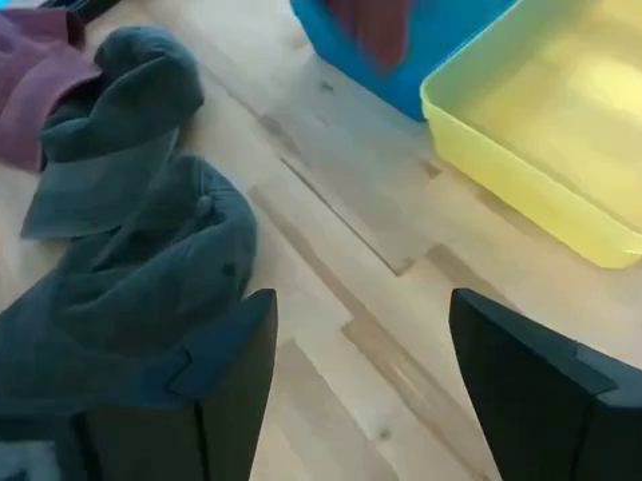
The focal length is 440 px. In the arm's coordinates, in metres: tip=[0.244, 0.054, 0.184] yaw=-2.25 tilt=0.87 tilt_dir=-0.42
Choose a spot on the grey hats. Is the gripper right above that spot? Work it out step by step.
Grey hats: at (119, 267)
Going straight down, the gripper lands at: (438, 406)
Error right in the image ~ -0.230 m
Error up in the image ~ 0.101 m
Image right, in the arm's axes = (cos(yaw), sin(yaw)) = (cos(-2.25), sin(-2.25)) = (-0.628, -0.778)
Image up, in the arm's axes = (-sin(yaw), cos(yaw)) = (0.778, -0.628)
Move = error right * image right + error up * image up = -0.230 * (-0.628, -0.778) + 0.101 * (0.778, -0.628) = (0.223, 0.116) m
Target = tip + move = (0.244, 0.054) + (0.223, 0.116) = (0.467, 0.170) m
Distance to move = sqrt(0.223**2 + 0.116**2) = 0.251 m
Lined up (within 0.02 m)? 0.251 >= 0.02, so no
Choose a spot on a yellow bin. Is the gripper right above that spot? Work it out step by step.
Yellow bin: at (587, 122)
Going straight down, the gripper lands at: (438, 406)
Error right in the image ~ 0.140 m
Error up in the image ~ 0.212 m
Image right, in the arm's axes = (cos(yaw), sin(yaw)) = (cos(-2.25), sin(-2.25)) = (-0.628, -0.778)
Image up, in the arm's axes = (-sin(yaw), cos(yaw)) = (0.778, -0.628)
Move = error right * image right + error up * image up = 0.140 * (-0.628, -0.778) + 0.212 * (0.778, -0.628) = (0.077, -0.242) m
Target = tip + move = (0.244, 0.054) + (0.077, -0.242) = (0.321, -0.188) m
Distance to move = sqrt(0.077**2 + (-0.242)**2) = 0.254 m
Lined up (within 0.02 m)? 0.254 >= 0.02, so no
